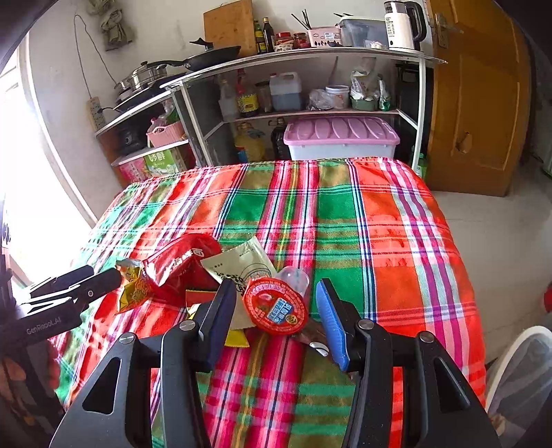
In this image, the surface at (x=273, y=99) is behind the surface at (x=130, y=355) by roughly 911 millimeters.
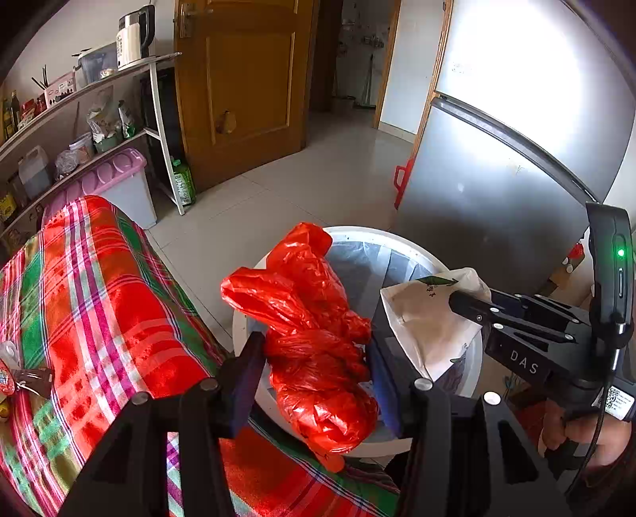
In this image, the surface at (x=216, y=346) is behind the surface at (x=295, y=300) by roughly 130 millimeters.
